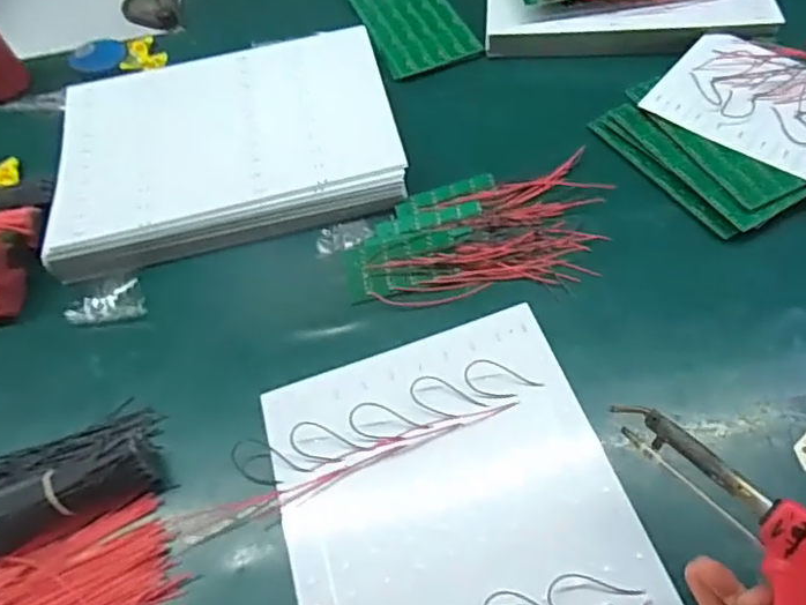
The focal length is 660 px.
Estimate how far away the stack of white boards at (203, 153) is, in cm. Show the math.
Edge pixels: (42, 249), (407, 159)
Physical size ≈ 38.4 cm
Size in pixels = √((407 − 42)² + (249 − 159)²) = 376 px
Distance from the camera = focal length × physical size ÷ size in pixels = 660 × 38.4 ÷ 376 = 67.4 cm
